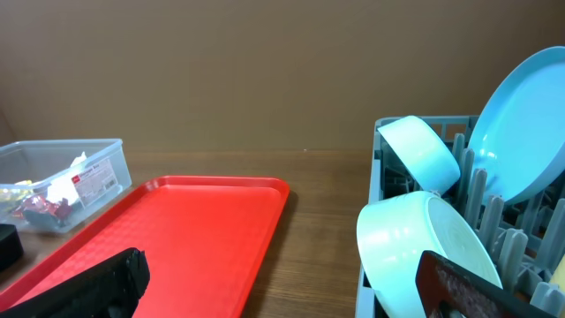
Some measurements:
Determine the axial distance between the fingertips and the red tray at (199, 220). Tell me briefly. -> Approx. 11.6 inches.
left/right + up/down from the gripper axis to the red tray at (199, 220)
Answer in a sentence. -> Go 5.0 inches left and 8.0 inches down.
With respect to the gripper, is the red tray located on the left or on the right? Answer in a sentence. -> It's left for the red tray.
